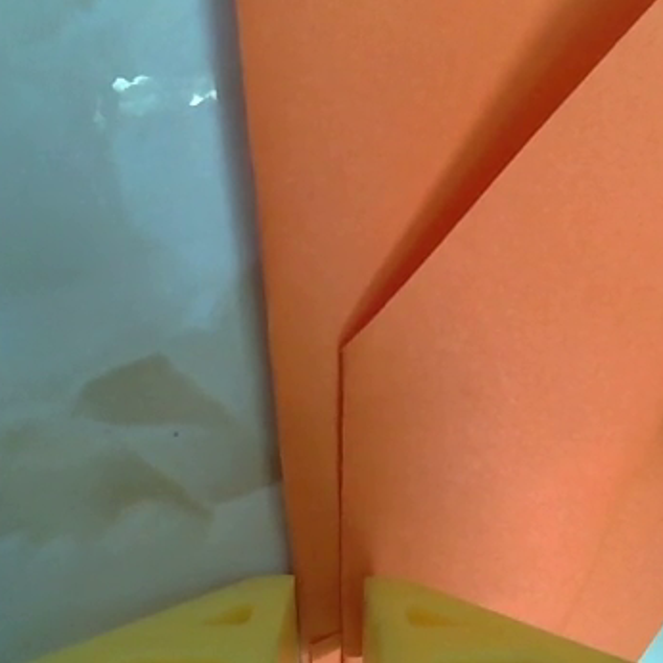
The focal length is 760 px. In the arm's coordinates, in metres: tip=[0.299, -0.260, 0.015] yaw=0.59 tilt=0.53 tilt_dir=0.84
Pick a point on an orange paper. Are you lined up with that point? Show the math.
Orange paper: pixel (537, 89)
Where the gripper would land: (327, 604)
Offset right in the image ≈ 0.027 m
Offset up in the image ≈ 0.062 m
Image right, in the arm's axes = (cos(yaw), sin(yaw)) = (cos(0.59), sin(0.59)) = (0.831, 0.556)
Image up, in the arm's axes = (-sin(yaw), cos(yaw)) = (-0.556, 0.831)
Move = offset right * image right + offset up * image up = 0.027 * (0.831, 0.556) + 0.062 * (-0.556, 0.831) = (-0.012, 0.067) m
Goal = tip + move = (0.299, -0.260) + (-0.012, 0.067) = (0.287, -0.193) m
Distance to move = sqrt((-0.012)^2 + 0.067^2) = 0.068 m
Lined up (within 0.02 m)? 0.068 >= 0.02, so no
